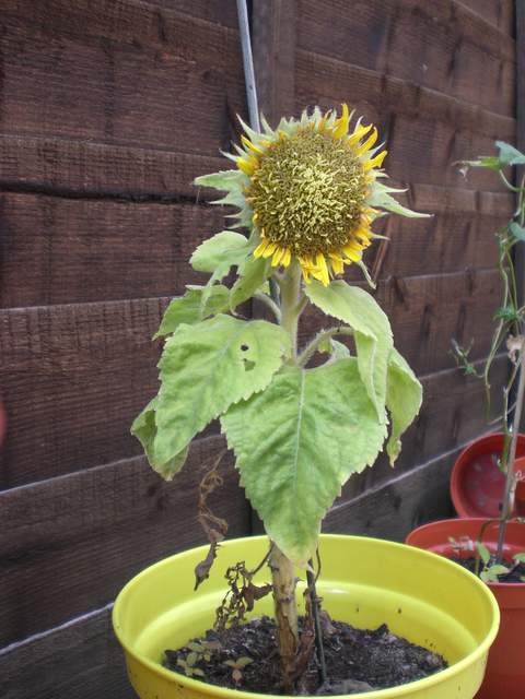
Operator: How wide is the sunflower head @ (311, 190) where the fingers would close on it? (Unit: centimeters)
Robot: 11.7 centimeters
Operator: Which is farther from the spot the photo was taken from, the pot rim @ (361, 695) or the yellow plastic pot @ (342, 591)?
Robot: the yellow plastic pot
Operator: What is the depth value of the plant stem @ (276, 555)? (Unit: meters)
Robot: 1.034 meters
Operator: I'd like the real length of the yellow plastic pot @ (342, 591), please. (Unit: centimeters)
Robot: 33.5 centimeters
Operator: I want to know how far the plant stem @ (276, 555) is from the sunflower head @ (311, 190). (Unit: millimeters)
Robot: 302 millimeters
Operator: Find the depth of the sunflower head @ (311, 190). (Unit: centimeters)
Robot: 91.9 centimeters
